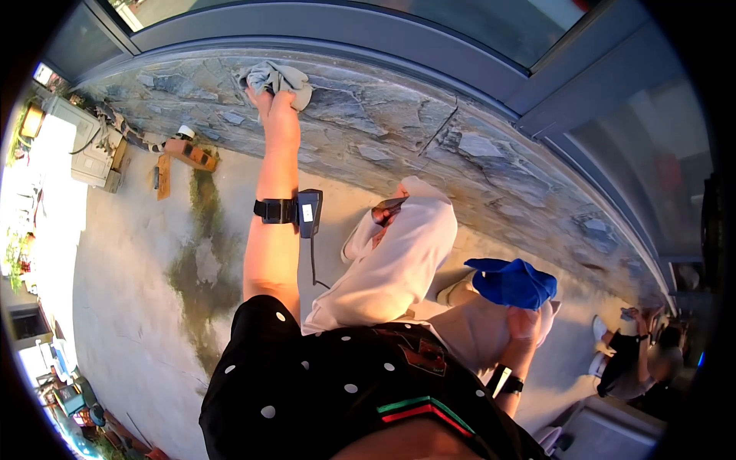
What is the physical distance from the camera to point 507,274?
0.388 m

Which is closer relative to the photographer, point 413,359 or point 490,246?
point 413,359

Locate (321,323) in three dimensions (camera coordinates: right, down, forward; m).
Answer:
(-0.077, 0.179, 0.435)

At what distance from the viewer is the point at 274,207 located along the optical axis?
0.316 metres

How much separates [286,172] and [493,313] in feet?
1.793

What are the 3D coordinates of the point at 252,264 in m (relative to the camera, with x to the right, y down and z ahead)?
(-0.158, 0.047, 0.320)

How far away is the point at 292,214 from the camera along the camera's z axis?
0.333 m

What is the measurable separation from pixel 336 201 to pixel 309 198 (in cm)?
53.8

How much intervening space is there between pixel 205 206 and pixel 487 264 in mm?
1002

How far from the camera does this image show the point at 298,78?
0.283m

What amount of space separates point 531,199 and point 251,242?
56.4cm

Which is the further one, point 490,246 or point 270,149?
point 490,246

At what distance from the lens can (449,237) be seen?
1.409 feet

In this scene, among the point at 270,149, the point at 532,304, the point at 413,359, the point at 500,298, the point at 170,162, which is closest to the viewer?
the point at 413,359

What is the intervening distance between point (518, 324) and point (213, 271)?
1031 mm

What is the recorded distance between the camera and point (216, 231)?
83.4 cm

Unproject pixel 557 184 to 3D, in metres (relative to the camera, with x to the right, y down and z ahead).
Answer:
(0.370, -0.091, 0.322)

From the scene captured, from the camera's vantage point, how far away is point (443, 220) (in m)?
0.419

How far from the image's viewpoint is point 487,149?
33.5cm

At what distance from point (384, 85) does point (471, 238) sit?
0.768 metres

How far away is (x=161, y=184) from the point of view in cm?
80.8

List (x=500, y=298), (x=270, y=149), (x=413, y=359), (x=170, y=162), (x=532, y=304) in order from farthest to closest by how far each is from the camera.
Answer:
(x=170, y=162) → (x=500, y=298) → (x=532, y=304) → (x=270, y=149) → (x=413, y=359)

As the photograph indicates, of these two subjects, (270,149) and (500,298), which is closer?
(270,149)
